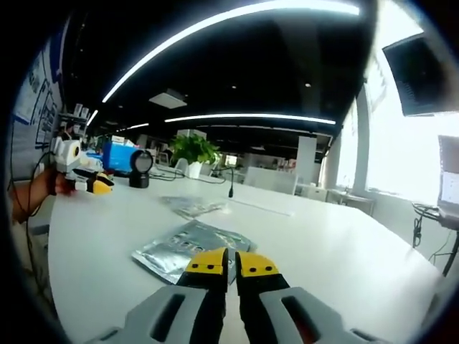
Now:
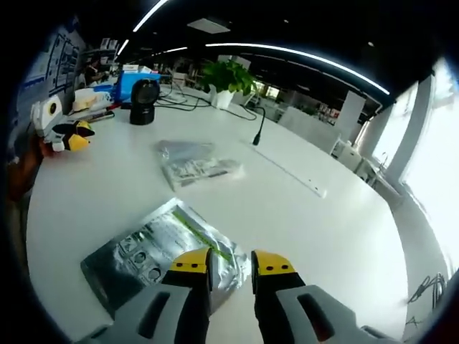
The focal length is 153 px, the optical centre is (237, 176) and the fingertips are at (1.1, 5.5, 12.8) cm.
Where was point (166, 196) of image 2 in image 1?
[184, 221]
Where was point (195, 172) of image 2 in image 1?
[198, 209]
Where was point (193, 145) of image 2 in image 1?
[189, 197]
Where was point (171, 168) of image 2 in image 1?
[181, 209]
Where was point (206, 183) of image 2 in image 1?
[207, 216]
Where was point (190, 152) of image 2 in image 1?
[188, 201]
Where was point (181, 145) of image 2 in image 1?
[180, 198]
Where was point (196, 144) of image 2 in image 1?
[191, 197]
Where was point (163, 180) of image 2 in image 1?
[177, 215]
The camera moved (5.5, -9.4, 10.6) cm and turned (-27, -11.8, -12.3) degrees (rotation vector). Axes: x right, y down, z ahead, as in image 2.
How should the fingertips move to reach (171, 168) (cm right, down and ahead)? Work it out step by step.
In image 1: (181, 209)
Lens distortion: small
With the camera's turn undone = (181, 209) rotated by (27, 11.8, 12.3) degrees = (216, 127)
Disparity in x = 216 − 171 = 45 px
Pixels from centre = 216 − 237 = -21 px
Depth = (focal length × move right − pixels from centre × move ahead) ÷ disparity = (153 × 5.5 − (-21) × 10.6) ÷ 45 = (841.5 − (-222.6)) ÷ 45 = 1064.1 ÷ 45 = 23.6 cm
Right of the camera ≈ -10.9 cm
Down from the camera ≈ -1.3 cm
From the fingertips = (right, down, depth) − fingertips = (-10.9, -1.3, 23.6) − (1.1, 5.5, 12.8) = (-12.0, -6.8, 10.8) cm
Is that point where the fingertips would close? no
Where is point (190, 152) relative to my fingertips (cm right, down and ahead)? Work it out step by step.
In image 1: (188, 201)
Lens distortion: small
With the camera's turn undone = (188, 201) rotated by (27, 11.8, 12.3) degrees = (224, 120)
Disparity in x = 224 − 190 = 34 px
Pixels from centre = 224 − 237 = -13 px
Depth = (focal length × move right − pixels from centre × move ahead) ÷ disparity = (153 × 5.5 − (-13) × 10.6) ÷ 34 = (841.5 − (-137.8)) ÷ 34 = 979.3 ÷ 34 = 28.8 cm
Right of the camera ≈ -9.3 cm
Down from the camera ≈ -4.8 cm
From the fingertips = (right, down, depth) − fingertips = (-9.3, -4.8, 28.8) − (1.1, 5.5, 12.8) = (-10.4, -10.3, 16.0) cm
Is that point where the fingertips would close? no
